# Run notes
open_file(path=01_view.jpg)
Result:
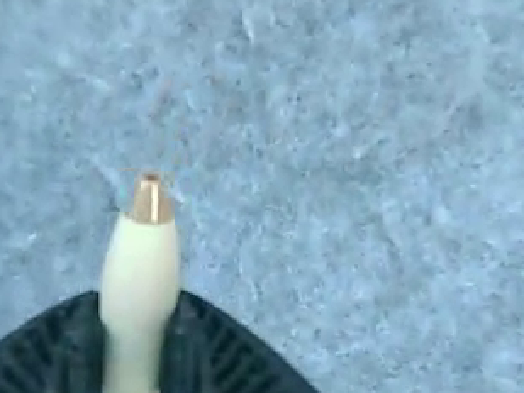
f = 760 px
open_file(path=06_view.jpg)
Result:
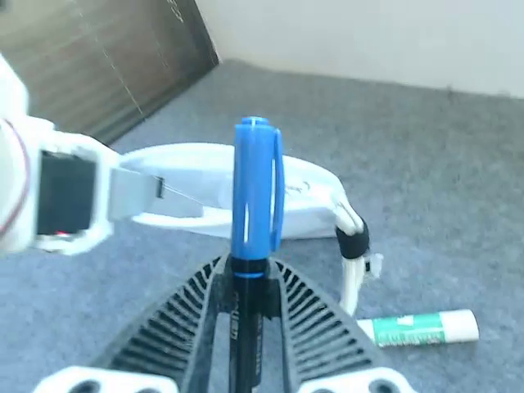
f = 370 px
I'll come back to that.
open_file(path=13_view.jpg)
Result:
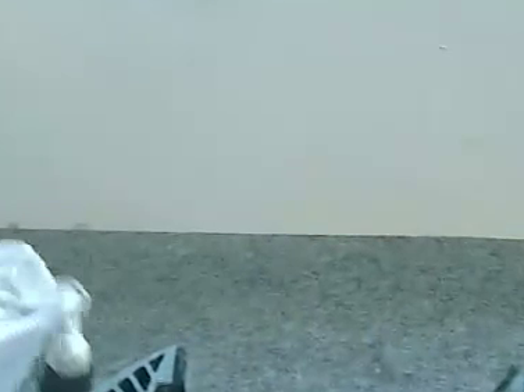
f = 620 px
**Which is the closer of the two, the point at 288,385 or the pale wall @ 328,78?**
Comparing the point at 288,385 and the pale wall @ 328,78, the smaller distance from the camera belongs to the point at 288,385.

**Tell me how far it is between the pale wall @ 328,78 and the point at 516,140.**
The vector from the pale wall @ 328,78 to the point at 516,140 has a length of 150 mm.

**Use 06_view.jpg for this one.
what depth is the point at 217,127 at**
The estimated depth of the point at 217,127 from the camera is 571 mm.

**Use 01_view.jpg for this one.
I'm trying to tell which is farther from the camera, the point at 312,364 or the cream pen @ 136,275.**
Ranking the point at 312,364 and the cream pen @ 136,275 by depth, the farther comes out as the point at 312,364.

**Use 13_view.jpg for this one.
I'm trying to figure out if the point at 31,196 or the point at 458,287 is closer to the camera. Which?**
Between the point at 31,196 and the point at 458,287, the one that comes first in depth is the point at 458,287.

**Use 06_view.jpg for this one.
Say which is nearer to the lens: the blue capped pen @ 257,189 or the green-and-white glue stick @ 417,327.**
Between the blue capped pen @ 257,189 and the green-and-white glue stick @ 417,327, the lens is nearest to the blue capped pen.

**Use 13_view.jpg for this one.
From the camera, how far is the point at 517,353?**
The camera sees the point at 517,353 at a depth of 401 mm.

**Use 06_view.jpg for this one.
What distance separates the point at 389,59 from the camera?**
The point at 389,59 sits 499 mm from the camera.

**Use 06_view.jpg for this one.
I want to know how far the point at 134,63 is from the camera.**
Looking through the camera, the point at 134,63 is about 666 mm away.

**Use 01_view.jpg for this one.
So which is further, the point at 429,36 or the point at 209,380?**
Comparing the point at 429,36 with the point at 209,380, the object at greater depth is the point at 429,36.

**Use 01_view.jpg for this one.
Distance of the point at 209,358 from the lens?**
The estimated depth of the point at 209,358 from the camera is 113 mm.

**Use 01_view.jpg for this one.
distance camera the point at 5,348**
Looking through the camera, the point at 5,348 is about 108 mm away.

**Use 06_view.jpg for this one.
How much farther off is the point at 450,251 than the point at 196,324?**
The depth of the point at 450,251 minus the depth of the point at 196,324 comes out to 216 mm.

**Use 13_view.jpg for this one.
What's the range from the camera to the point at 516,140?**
The distance from the camera to the point at 516,140 is 489 mm.

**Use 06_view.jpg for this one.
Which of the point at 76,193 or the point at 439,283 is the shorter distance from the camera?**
Between the point at 76,193 and the point at 439,283, the one more in the foreground is the point at 76,193.

